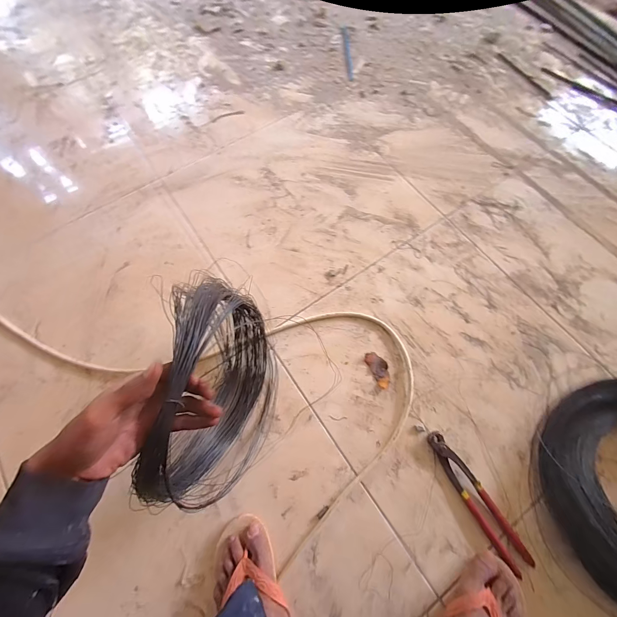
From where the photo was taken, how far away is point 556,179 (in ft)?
2.222

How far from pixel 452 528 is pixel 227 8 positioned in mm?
1474

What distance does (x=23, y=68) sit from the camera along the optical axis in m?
0.866

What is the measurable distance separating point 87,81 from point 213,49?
1.234ft

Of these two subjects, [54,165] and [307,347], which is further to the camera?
[54,165]

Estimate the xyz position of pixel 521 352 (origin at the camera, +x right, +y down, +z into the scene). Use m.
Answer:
(0.411, 0.085, 0.568)

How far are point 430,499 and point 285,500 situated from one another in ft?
0.783

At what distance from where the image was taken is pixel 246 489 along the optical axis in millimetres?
493

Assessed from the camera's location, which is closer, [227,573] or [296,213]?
[227,573]

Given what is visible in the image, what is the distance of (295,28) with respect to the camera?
2.968ft

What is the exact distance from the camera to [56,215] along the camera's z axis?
0.701 metres

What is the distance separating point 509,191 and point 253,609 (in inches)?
34.28

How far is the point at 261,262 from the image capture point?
64.4cm

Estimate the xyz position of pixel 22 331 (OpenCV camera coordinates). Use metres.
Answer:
(-0.564, 0.046, 0.583)

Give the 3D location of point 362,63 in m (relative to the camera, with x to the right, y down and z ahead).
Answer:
(0.155, -0.697, 0.841)

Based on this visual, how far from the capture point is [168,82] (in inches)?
33.09

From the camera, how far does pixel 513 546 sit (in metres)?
0.458

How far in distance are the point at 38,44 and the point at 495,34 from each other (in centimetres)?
136.0

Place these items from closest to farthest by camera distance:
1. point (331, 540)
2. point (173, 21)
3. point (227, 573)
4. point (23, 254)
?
point (227, 573), point (331, 540), point (23, 254), point (173, 21)

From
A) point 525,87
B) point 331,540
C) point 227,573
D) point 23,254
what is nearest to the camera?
point 227,573

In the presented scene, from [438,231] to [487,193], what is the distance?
6.32 inches

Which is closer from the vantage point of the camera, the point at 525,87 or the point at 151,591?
the point at 151,591

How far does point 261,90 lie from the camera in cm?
82.6
